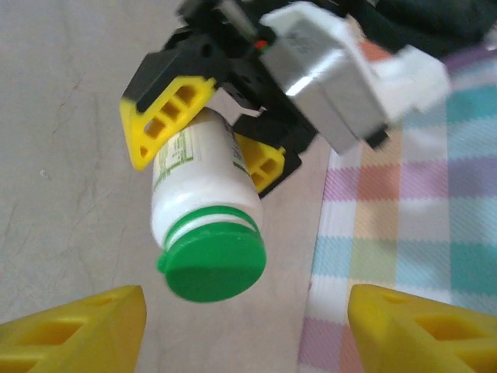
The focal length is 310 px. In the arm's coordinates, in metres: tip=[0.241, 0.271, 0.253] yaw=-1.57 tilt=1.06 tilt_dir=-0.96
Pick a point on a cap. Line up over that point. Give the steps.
Cap: pixel (213, 264)
Going straight down, the gripper lands at: (170, 286)
Gap right in the picture ~ 0.011 m
Gap up in the picture ~ 0.007 m
Picture right, in the arm's axes = (cos(yaw), sin(yaw)) = (cos(-1.57), sin(-1.57)) = (0.001, -1.000)
Picture up, in the arm's axes = (-sin(yaw), cos(yaw)) = (1.000, 0.001)
Move = gap right * picture right + gap up * picture up = 0.011 * (0.001, -1.000) + 0.007 * (1.000, 0.001) = (0.007, -0.011) m
Target = tip + move = (0.241, 0.271) + (0.007, -0.011) = (0.248, 0.260) m
Length of the move = sqrt(0.007**2 + (-0.011)**2) = 0.013 m
Lined up before moving (within 0.02 m)? 0.013 < 0.02, so yes
